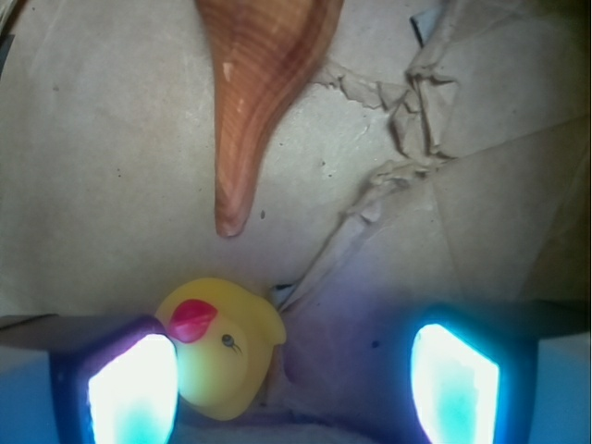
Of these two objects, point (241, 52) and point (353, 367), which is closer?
point (241, 52)

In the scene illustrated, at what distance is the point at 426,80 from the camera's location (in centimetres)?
7.9

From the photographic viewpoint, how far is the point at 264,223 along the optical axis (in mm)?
84

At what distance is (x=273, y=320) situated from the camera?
83 millimetres

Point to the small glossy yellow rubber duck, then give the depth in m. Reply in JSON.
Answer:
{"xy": [221, 348], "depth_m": 0.074}

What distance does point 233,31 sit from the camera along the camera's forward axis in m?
0.061

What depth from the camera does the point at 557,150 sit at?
0.262 feet

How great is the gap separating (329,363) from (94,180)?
0.274 ft

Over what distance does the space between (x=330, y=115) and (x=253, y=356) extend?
0.066 meters

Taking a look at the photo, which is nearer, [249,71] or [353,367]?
[249,71]

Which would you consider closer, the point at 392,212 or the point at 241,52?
the point at 241,52

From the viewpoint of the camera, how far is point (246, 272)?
85mm

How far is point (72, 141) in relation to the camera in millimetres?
79

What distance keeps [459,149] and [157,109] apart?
0.082m

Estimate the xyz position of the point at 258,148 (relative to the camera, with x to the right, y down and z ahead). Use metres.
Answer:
(-0.006, -0.020, 0.077)

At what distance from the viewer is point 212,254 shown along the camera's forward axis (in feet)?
0.275

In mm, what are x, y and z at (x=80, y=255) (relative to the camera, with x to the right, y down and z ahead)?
(-56, 8, 83)

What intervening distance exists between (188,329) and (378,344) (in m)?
0.054
